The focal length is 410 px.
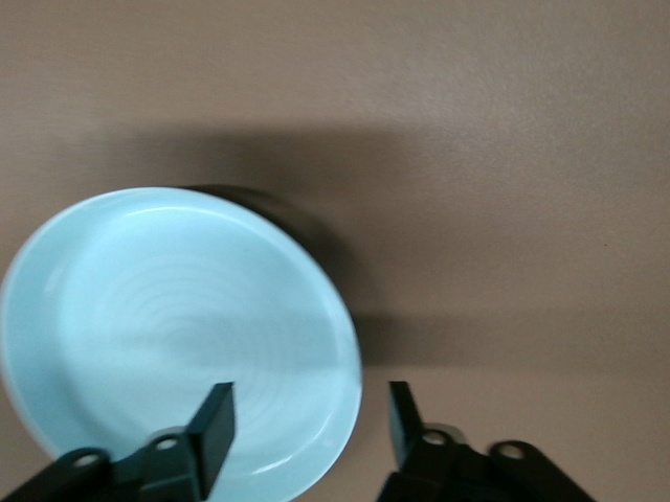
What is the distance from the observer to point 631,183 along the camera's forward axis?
17.8 centimetres

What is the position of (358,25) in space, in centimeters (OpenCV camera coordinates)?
(0.9, -9.6, 17.1)

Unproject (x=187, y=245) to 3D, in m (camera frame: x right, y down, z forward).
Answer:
(-0.073, -0.004, 0.197)

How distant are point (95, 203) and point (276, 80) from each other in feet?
0.322

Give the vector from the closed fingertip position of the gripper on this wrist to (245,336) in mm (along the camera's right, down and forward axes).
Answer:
(-37, -16, 46)

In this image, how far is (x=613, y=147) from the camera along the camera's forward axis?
17.5 cm

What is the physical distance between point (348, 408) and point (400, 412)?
0.076m

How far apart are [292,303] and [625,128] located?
0.168 m

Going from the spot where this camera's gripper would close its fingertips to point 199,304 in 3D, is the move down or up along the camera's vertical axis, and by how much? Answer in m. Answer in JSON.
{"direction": "up", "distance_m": 0.033}

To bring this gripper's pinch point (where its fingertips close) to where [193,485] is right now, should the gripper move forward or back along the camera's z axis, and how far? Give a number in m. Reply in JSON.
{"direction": "back", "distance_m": 0.075}

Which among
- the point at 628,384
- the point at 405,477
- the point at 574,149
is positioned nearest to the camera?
the point at 405,477

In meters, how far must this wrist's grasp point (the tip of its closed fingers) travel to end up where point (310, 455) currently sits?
0.064

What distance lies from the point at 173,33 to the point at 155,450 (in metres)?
0.167

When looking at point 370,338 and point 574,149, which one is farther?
point 370,338

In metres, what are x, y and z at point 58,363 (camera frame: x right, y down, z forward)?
(-0.151, 0.060, 0.216)

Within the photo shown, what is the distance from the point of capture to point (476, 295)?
197 millimetres

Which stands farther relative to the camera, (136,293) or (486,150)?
(136,293)

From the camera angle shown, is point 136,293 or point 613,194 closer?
point 613,194

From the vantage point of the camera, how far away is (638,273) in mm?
188

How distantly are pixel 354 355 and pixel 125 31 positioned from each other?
0.181m

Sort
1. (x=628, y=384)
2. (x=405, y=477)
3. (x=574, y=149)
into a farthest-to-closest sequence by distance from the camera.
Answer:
(x=628, y=384)
(x=574, y=149)
(x=405, y=477)

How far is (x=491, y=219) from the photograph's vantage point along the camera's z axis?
187 mm

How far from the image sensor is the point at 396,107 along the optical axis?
0.178 meters

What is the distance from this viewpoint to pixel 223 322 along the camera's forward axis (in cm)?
20.9

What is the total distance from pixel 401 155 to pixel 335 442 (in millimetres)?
143

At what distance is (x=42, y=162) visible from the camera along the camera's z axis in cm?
19.8

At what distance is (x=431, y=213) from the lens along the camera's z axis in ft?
0.619
